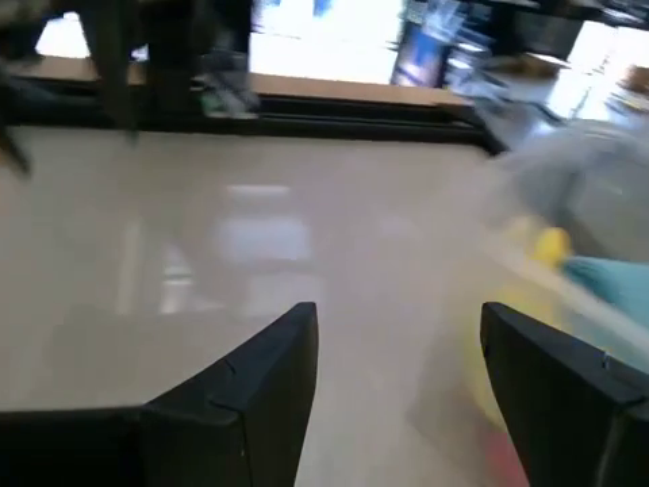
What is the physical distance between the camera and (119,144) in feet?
1.403

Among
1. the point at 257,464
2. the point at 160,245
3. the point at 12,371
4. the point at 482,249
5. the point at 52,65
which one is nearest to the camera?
the point at 257,464

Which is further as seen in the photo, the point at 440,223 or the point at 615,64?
the point at 615,64

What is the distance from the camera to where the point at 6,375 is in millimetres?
244

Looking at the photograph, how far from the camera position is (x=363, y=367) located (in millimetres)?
277

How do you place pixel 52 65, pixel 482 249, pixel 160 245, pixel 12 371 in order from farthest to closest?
pixel 52 65
pixel 482 249
pixel 160 245
pixel 12 371

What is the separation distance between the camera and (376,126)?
20.09 inches

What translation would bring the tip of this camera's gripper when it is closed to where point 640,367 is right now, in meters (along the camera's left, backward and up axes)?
(-0.123, -0.077, -0.037)

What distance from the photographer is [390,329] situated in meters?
0.303

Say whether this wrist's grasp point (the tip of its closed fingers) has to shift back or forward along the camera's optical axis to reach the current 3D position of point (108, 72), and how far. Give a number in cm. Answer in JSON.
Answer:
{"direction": "forward", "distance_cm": 8.1}

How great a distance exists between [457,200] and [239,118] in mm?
242

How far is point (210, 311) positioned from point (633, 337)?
9.47 inches

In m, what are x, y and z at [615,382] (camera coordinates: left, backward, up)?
(-0.043, -0.061, -0.021)

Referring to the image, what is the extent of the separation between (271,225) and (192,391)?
308mm

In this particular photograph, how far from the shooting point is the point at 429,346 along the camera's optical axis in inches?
11.64

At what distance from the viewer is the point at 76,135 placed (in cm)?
42.8

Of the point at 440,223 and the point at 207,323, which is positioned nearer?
the point at 207,323

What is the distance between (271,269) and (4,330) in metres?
0.160

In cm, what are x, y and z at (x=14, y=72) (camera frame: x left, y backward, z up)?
(29.9, -45.0, 16.6)

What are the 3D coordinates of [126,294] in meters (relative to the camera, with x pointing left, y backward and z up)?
(0.127, -0.295, -0.033)

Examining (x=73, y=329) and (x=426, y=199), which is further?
(x=426, y=199)

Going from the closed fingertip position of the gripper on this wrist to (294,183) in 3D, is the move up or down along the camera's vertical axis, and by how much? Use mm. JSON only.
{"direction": "up", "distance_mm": 76}

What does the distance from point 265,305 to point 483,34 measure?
8.800 feet

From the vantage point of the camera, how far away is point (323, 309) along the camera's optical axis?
1.013 feet

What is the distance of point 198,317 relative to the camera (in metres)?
0.289

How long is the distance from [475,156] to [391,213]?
0.191 m

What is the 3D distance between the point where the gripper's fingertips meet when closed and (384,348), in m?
0.190
